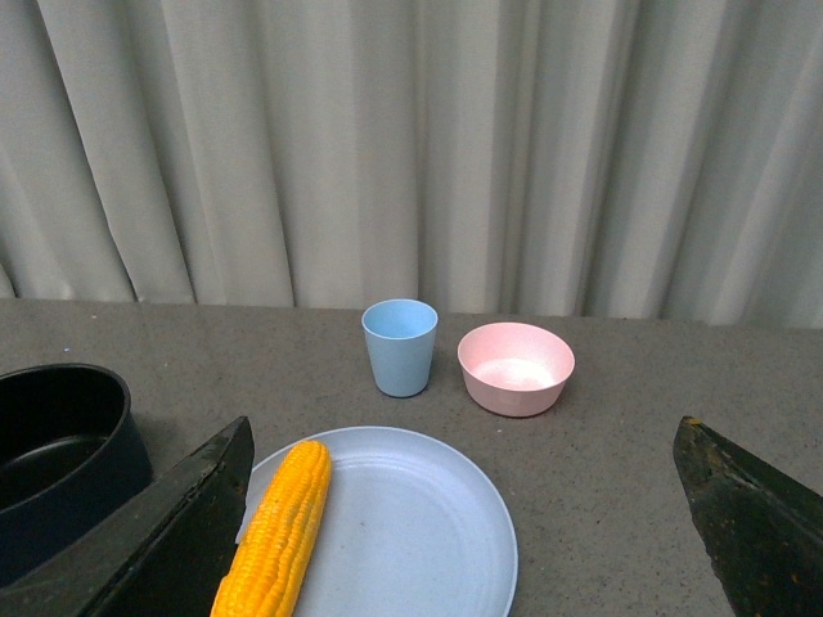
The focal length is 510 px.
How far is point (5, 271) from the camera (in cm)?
74.0
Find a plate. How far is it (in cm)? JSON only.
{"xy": [416, 540], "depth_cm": 38.7}
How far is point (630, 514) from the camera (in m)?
0.410
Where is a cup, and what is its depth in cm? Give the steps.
Location: (399, 327)
Opposite edges: (399, 298), (399, 396)
Apparent size = 396 - 298 = 98 px
True size ≈ 10.5 cm
Distance from the camera = focal length · true size / apparent size = 510 · 10.5 / 98 = 54.6 cm
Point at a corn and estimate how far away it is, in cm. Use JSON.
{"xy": [261, 584], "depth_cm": 30.6}
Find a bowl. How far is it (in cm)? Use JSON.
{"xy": [518, 365], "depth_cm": 57.6}
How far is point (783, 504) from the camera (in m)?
0.074
